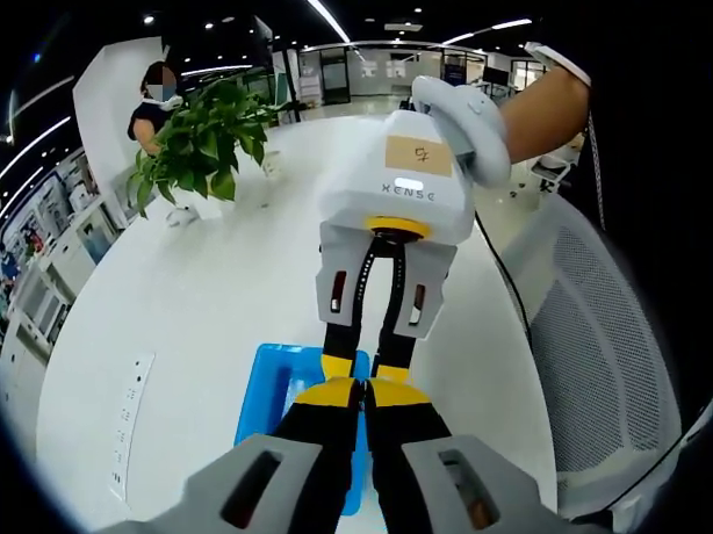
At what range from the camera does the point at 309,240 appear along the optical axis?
45.6cm

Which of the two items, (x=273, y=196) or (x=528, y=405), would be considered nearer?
(x=528, y=405)

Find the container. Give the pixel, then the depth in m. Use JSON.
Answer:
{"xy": [267, 388], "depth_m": 0.240}

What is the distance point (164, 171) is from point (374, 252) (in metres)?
0.544

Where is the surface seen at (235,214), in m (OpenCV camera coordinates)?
(-0.312, -0.136, 0.567)

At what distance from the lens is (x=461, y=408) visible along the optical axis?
0.223 metres

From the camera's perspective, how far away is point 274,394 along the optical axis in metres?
0.250

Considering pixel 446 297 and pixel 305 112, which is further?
pixel 305 112

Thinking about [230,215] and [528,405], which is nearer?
[528,405]

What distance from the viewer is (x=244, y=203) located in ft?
1.964

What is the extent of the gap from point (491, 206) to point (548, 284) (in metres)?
1.866

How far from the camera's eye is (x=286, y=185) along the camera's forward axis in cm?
65.1

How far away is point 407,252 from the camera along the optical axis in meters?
0.149

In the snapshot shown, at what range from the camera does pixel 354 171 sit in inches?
3.42

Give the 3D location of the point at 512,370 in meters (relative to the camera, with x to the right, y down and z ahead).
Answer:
(0.196, 0.131, 0.242)

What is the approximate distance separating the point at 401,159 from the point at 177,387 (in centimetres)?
38.4

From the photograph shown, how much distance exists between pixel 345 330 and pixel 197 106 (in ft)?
1.963

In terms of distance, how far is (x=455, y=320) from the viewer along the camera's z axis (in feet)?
1.010
